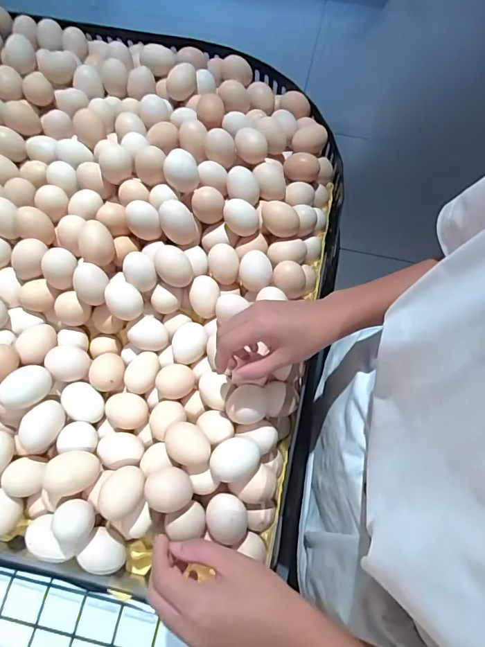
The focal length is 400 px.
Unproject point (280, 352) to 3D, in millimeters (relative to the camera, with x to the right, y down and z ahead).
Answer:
(36, 28, 387)

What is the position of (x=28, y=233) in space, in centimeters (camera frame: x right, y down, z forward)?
(-27.2, -11.4, 51.1)

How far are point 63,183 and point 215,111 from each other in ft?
0.783

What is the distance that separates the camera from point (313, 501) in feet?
1.560

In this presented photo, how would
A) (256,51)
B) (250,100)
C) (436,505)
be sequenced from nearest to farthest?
(436,505)
(250,100)
(256,51)

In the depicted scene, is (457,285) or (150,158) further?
(150,158)

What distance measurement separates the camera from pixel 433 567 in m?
0.209

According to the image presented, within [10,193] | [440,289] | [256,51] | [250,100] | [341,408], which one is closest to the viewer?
[440,289]

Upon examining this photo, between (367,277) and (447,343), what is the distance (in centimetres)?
142.4

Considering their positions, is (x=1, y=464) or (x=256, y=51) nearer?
(x=1, y=464)

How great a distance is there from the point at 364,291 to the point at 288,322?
0.287ft

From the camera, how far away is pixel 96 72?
0.605m

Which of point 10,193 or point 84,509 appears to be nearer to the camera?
point 84,509

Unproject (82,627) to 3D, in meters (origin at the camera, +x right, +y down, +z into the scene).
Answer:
(-0.169, 0.320, 0.424)

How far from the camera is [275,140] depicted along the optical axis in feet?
1.879

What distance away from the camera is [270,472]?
448mm

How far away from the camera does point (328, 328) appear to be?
383mm

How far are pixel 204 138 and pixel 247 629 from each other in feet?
1.777

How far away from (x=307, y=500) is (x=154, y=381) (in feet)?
0.789

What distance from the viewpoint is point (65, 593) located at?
1.423ft

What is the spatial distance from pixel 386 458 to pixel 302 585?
0.867ft

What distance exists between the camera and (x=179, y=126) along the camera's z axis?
575mm

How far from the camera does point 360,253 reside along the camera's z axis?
1603 millimetres
